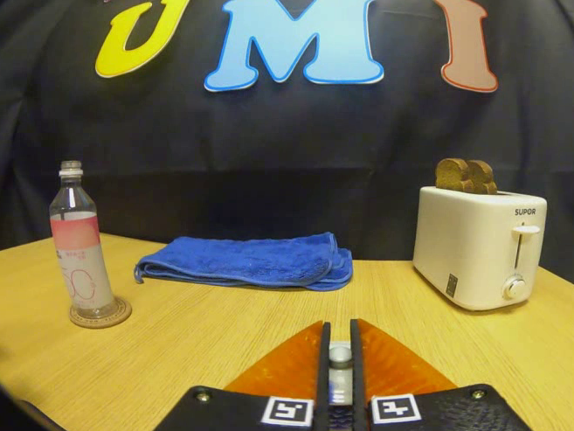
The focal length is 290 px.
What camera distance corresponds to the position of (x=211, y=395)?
7.3 cm

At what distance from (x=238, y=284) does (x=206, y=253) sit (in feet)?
0.34

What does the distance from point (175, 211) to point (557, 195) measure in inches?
32.61

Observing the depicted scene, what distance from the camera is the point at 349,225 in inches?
19.80

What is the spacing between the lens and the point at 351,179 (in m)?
0.49

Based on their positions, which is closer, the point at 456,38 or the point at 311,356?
the point at 311,356

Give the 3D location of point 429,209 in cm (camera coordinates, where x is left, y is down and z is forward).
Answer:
(-21.4, -0.9, 38.3)

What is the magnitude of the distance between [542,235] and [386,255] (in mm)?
300

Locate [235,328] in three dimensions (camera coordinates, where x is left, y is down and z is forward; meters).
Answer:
(0.062, 0.143, 0.290)

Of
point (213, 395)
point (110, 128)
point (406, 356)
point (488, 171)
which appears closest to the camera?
point (213, 395)

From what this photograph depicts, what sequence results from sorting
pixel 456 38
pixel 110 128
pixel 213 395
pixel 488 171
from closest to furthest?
pixel 213 395 → pixel 488 171 → pixel 456 38 → pixel 110 128

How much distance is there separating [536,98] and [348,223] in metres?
0.55

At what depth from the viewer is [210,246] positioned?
1.659ft

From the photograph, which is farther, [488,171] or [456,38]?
[456,38]

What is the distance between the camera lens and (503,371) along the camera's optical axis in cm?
15.5

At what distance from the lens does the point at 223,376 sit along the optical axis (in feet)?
0.67

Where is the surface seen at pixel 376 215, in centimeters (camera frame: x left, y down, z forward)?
(-16.3, 0.1, 49.1)

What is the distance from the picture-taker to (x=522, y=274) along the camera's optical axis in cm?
23.7

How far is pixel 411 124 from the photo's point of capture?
1.480 ft

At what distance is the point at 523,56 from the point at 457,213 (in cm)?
54.3

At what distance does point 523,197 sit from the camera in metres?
0.25

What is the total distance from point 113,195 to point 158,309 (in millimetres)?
421

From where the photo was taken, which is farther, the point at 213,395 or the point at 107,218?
the point at 107,218
